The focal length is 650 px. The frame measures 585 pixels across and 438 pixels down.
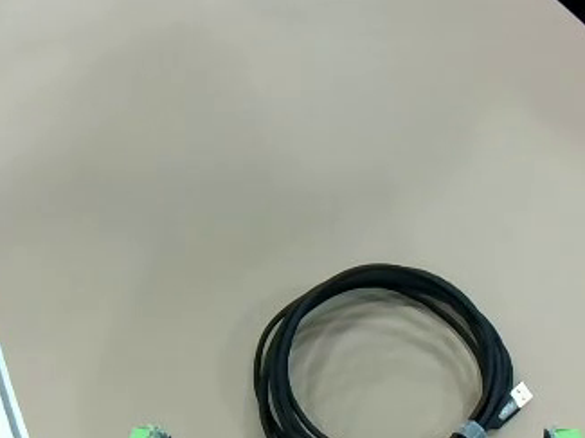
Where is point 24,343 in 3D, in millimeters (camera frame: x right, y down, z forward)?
(-179, 79, 401)

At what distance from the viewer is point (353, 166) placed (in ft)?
1.599

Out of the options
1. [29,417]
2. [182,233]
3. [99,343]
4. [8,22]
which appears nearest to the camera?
[29,417]

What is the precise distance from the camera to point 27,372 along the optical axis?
1.279 ft

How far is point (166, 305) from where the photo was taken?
1.375ft

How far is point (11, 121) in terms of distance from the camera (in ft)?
1.701

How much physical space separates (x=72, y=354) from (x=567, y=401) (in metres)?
0.322

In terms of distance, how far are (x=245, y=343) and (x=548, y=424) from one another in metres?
0.199

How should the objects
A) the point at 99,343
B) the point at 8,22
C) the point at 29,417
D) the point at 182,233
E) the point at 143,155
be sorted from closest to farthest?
the point at 29,417
the point at 99,343
the point at 182,233
the point at 143,155
the point at 8,22

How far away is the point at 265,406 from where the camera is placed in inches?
14.39

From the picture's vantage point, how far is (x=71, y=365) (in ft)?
1.292

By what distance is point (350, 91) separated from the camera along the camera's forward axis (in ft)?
1.756

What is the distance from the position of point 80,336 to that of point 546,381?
1.002 ft

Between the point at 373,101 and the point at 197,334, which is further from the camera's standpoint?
the point at 373,101

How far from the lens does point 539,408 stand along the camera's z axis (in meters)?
0.379

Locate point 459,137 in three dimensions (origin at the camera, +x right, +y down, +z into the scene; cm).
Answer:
(13.3, -6.6, 50.8)

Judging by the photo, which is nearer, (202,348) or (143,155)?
(202,348)

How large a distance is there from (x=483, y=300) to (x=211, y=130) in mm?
244

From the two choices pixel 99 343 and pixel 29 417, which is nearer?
pixel 29 417

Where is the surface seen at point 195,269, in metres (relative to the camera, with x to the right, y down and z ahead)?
(-0.066, 0.033, 0.435)

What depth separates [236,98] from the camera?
530 mm

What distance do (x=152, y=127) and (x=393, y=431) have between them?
30.0 centimetres

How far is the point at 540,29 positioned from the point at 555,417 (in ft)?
1.292
